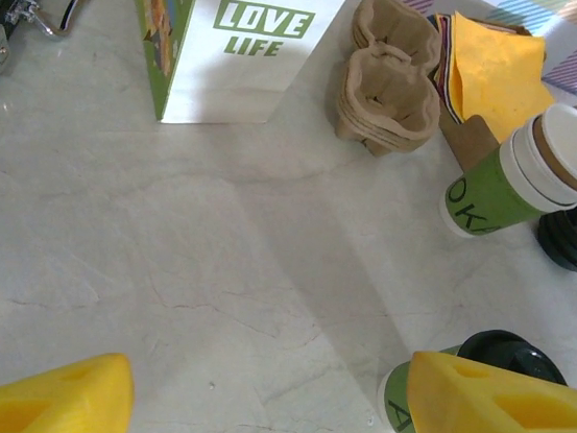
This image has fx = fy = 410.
Estimate the distance between the camera and the surface at (429,227). Answer in cm. No need to be exact. -> 45 cm
whats closer to the camera the surface at (45,237) or the surface at (551,54) -> the surface at (45,237)
depth of the surface at (513,220)
Answer in cm. No need to be exact. -> 41 cm
